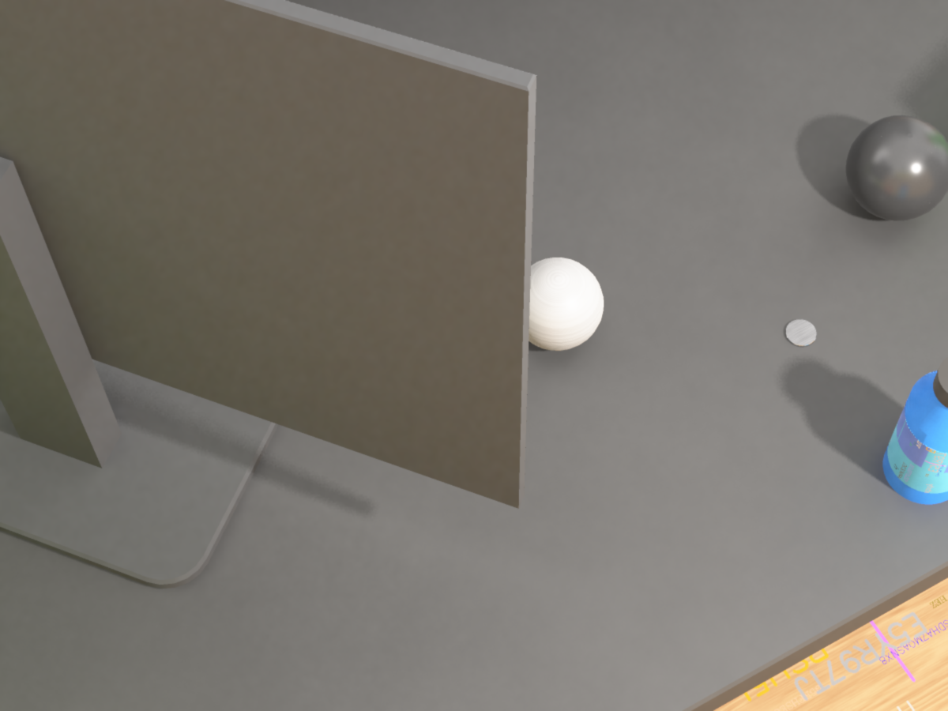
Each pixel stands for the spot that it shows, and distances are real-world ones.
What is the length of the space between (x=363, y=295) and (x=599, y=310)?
286 mm

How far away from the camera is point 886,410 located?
1.05 metres

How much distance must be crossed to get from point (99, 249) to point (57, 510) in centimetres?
22.5

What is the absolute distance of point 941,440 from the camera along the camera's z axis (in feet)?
3.12

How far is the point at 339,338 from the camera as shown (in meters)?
0.83

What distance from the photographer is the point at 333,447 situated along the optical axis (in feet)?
3.42

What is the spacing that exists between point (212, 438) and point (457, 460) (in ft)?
0.67

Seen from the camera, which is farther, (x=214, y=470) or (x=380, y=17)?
(x=380, y=17)

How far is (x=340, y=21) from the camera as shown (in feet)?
2.08

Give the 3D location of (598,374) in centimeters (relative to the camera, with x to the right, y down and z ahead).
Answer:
(7.6, 1.1, 106.5)

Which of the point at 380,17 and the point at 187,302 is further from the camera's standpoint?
the point at 380,17

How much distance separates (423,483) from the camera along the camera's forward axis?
3.373 feet

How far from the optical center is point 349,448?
932 millimetres

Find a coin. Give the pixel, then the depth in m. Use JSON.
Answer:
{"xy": [800, 332], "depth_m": 1.076}

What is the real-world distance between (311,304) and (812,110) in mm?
487

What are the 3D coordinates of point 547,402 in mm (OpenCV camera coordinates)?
(45, 29, 1055)

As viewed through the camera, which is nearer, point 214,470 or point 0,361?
point 0,361

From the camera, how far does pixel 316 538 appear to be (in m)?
1.01
